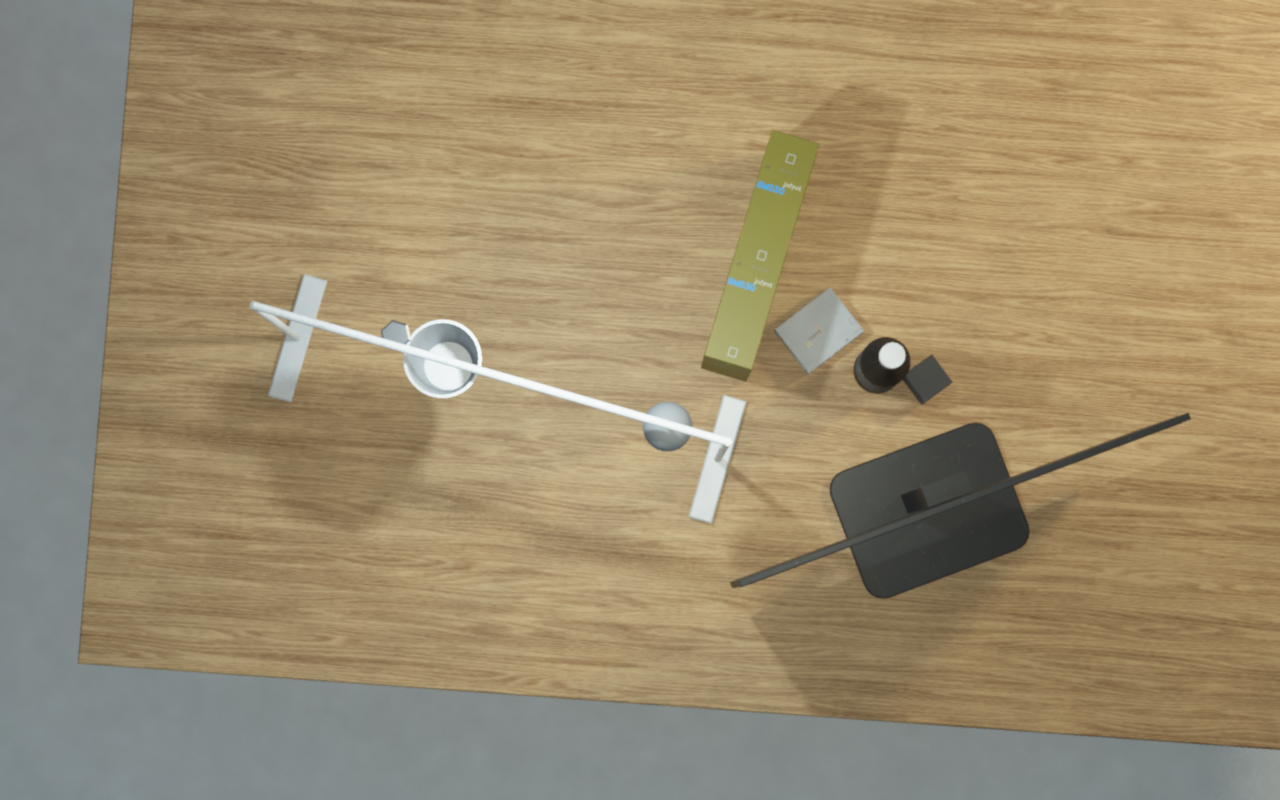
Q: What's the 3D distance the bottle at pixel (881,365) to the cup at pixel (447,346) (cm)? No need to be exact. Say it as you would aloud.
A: Fifty-two centimetres
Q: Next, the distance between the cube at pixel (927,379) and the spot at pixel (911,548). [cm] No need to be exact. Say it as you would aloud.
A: Twenty-one centimetres
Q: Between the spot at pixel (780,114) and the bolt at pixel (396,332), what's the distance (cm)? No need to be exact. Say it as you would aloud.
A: Sixty-eight centimetres
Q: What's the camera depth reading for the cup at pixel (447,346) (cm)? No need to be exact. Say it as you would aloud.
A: Three hundred forty centimetres
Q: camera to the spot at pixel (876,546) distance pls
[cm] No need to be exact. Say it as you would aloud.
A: Three hundred sixty-seven centimetres
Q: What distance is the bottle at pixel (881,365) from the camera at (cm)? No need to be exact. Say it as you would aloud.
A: Three hundred forty-nine centimetres
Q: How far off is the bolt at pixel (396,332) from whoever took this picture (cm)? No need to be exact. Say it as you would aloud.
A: Three hundred thirty centimetres
